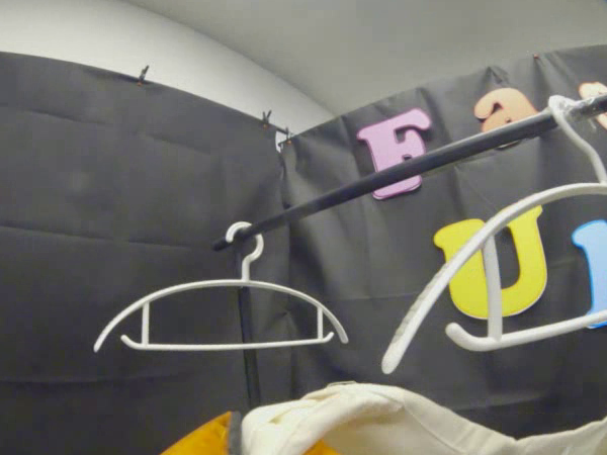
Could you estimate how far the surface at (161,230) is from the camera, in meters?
0.863
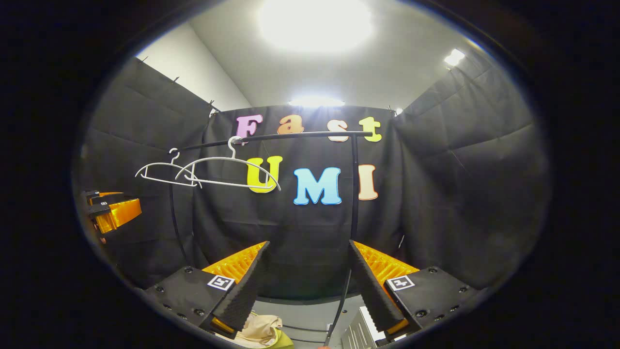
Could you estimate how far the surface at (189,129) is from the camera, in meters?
0.980
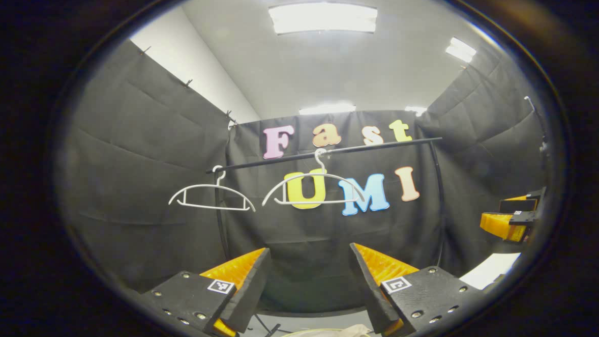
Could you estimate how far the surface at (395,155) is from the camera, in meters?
1.060
